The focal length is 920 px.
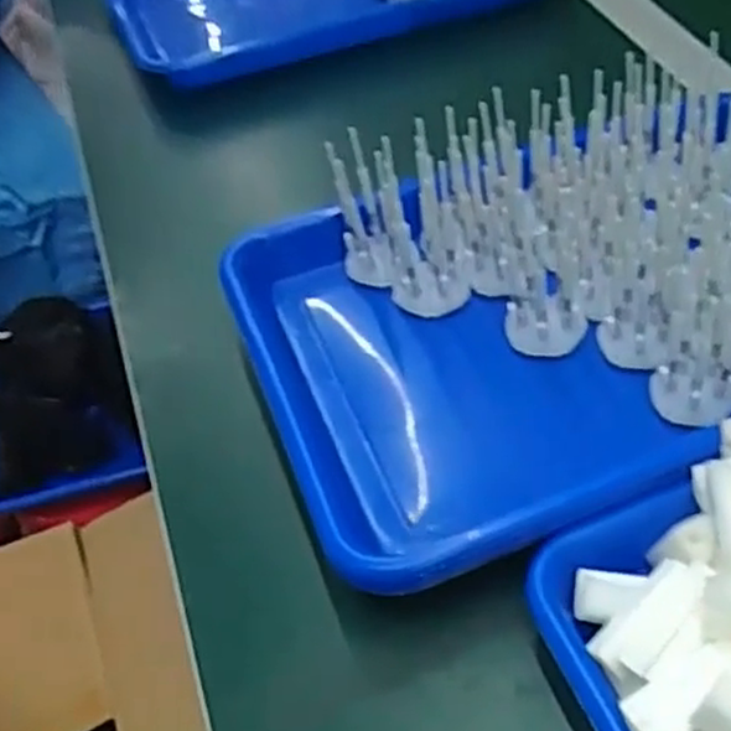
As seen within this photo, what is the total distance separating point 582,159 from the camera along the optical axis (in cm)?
48.5

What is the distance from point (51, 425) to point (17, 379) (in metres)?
0.052

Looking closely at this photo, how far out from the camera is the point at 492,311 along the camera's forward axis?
1.560ft

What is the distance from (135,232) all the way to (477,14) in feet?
1.276

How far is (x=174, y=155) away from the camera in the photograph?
2.793 ft

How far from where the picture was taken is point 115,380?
0.894 m

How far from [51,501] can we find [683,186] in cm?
58.2

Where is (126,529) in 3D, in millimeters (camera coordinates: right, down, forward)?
(-173, 129, 727)

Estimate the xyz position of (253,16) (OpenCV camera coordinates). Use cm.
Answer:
(-9.0, -30.8, 92.0)

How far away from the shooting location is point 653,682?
284 millimetres

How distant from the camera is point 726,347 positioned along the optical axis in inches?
15.61

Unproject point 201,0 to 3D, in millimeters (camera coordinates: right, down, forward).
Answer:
(-135, -320, 925)

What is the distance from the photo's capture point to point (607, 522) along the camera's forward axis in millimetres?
355

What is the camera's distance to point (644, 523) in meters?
0.355

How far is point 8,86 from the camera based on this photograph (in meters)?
1.033

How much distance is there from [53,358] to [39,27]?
50.0 centimetres

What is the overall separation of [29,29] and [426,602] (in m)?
1.052

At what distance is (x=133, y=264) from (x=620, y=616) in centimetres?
76.2
